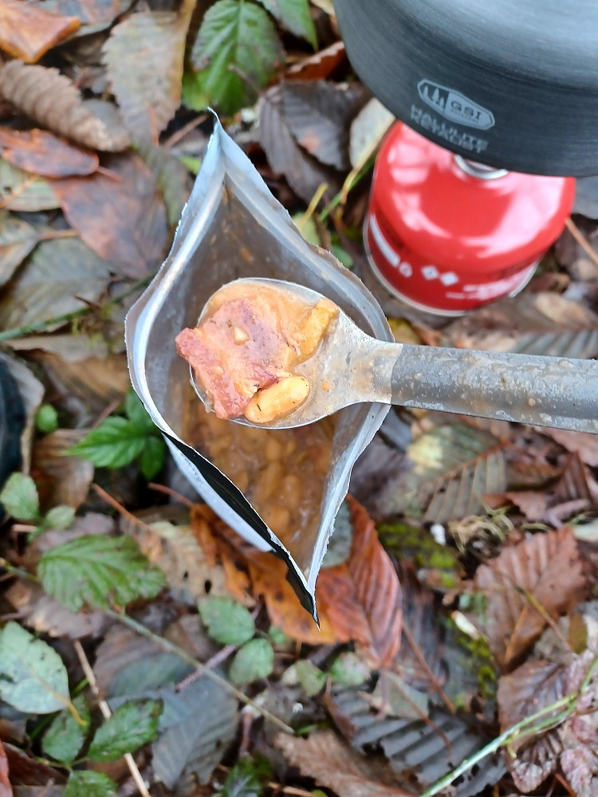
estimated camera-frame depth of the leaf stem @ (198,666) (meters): 0.486
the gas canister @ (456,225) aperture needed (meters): 0.099
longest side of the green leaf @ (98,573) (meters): 0.064
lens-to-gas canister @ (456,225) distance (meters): 0.487
